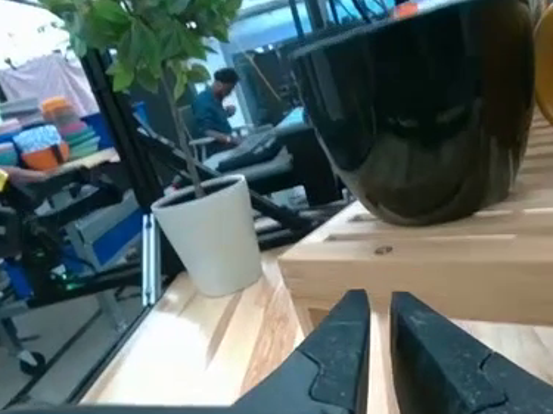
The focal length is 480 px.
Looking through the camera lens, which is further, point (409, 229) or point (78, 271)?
point (78, 271)

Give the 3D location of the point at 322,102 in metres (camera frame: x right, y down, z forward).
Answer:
(0.021, -0.046, 0.212)

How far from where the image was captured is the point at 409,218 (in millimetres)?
226

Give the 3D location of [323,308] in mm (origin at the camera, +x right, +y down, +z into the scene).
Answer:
(24, 51, 236)

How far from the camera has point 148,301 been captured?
740 millimetres

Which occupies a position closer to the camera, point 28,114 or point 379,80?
point 379,80

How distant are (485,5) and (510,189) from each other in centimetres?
9.3

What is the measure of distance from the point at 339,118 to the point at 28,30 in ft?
13.736

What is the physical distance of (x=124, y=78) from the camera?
0.635m

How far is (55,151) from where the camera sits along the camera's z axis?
7.330 ft

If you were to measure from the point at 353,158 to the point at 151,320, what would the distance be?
0.524 m

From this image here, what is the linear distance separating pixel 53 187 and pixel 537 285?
3.268ft

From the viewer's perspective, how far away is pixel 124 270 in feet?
2.950

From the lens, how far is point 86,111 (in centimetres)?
267.7

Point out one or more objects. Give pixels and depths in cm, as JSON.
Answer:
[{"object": "black mug", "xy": [425, 102], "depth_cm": 18.7}]

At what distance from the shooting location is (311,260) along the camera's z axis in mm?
233

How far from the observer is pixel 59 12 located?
634 mm
